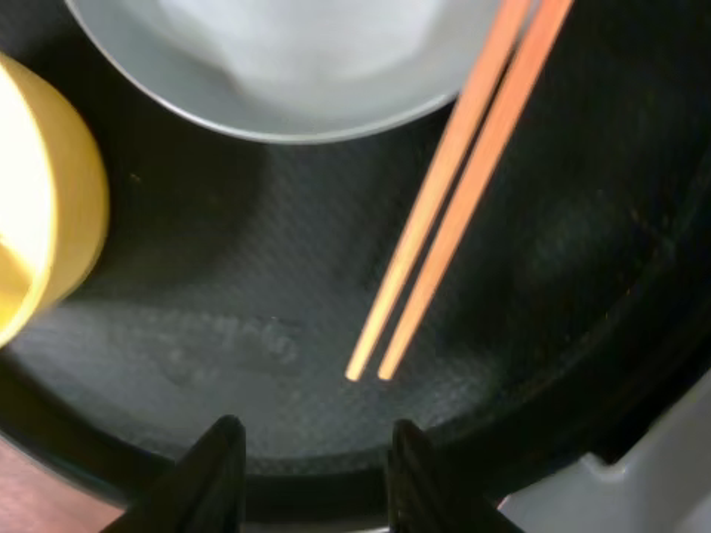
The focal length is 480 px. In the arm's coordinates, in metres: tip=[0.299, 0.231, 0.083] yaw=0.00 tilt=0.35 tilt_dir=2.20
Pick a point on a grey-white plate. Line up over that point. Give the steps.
Grey-white plate: pixel (285, 71)
Where the gripper would land: (362, 325)
Gap right in the image ≈ -0.029 m
Gap up in the image ≈ 0.091 m
Image right, in the arm's axes = (cos(yaw), sin(yaw)) = (cos(0.00), sin(0.00)) = (1.000, 0.000)
Image up, in the arm's axes = (-sin(yaw), cos(yaw)) = (0.000, 1.000)
Move = gap right × image right + gap up × image up = -0.029 × (1.000, 0.000) + 0.091 × (0.000, 1.000) = (-0.029, 0.091) m
Goal = tip + move = (0.299, 0.231) + (-0.029, 0.091) = (0.270, 0.322) m
Distance to move = √((-0.029)² + 0.091²) = 0.096 m
Lined up before the move (within 0.02 m)? 0.096 ≥ 0.02, so no
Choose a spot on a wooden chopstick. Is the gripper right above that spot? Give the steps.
Wooden chopstick: pixel (391, 286)
Where the gripper would land: (362, 325)
Gap right in the image ≈ 0.011 m
Gap up in the image ≈ 0.016 m
Image right, in the arm's axes = (cos(yaw), sin(yaw)) = (cos(0.00), sin(0.00)) = (1.000, 0.000)
Image up, in the arm's axes = (-sin(yaw), cos(yaw)) = (0.000, 1.000)
Move = gap right × image right + gap up × image up = 0.011 × (1.000, 0.000) + 0.016 × (0.000, 1.000) = (0.011, 0.016) m
Goal = tip + move = (0.299, 0.231) + (0.011, 0.016) = (0.310, 0.247) m
Distance to move = √(0.011² + 0.016²) = 0.019 m
Lined up (within 0.02 m)? 0.019 < 0.02, so yes
